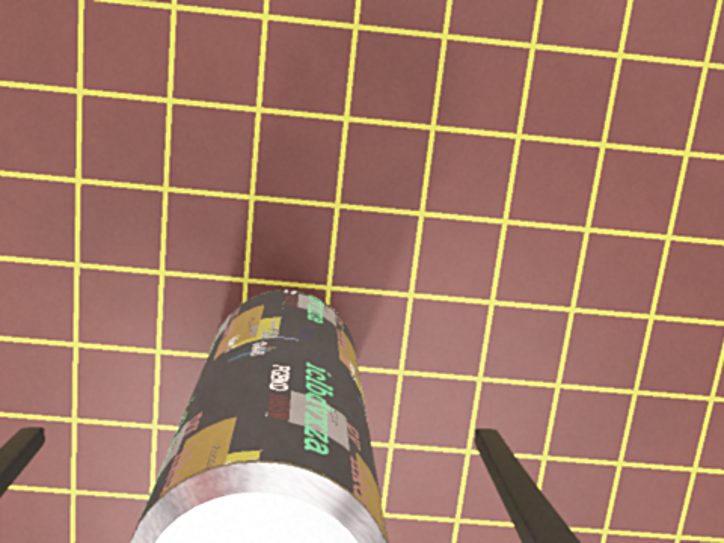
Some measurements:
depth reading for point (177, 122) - 9.4 in
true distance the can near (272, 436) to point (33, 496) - 7.0 in
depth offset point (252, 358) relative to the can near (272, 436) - 1.8 in
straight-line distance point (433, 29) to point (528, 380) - 5.3 in
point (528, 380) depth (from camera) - 10.7 in
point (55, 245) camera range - 9.7 in
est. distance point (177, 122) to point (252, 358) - 3.9 in
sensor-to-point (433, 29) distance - 9.4 in
